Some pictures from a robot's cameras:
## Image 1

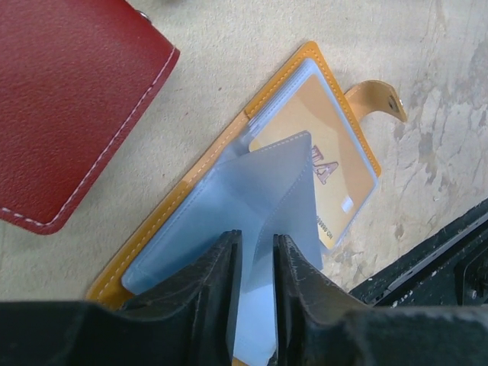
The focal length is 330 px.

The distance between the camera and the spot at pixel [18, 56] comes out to 9.1 cm.
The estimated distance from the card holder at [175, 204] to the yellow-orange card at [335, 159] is 9.2 cm.
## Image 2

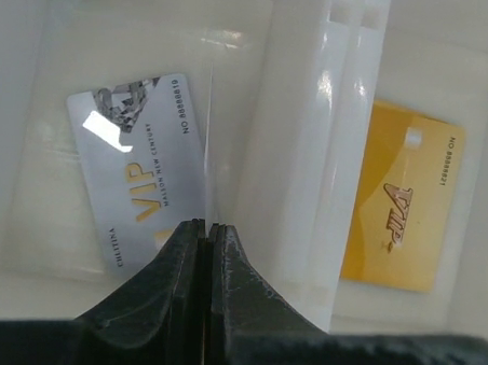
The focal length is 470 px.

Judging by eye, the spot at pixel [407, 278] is 23.7 cm from the camera.
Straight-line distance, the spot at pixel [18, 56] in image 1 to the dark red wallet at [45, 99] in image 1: 1.2 cm.
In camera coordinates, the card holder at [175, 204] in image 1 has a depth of 13.9 cm.
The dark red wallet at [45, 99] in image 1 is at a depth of 9.5 cm.
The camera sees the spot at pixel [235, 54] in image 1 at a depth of 15.2 cm.
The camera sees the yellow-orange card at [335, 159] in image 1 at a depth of 18.1 cm.
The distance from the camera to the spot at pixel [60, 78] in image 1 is 9.6 cm.
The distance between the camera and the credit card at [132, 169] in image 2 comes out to 21.0 cm.
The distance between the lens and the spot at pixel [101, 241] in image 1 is 12.9 cm.
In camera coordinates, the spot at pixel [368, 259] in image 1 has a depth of 23.4 cm.
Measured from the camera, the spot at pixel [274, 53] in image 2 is 19.8 cm away.
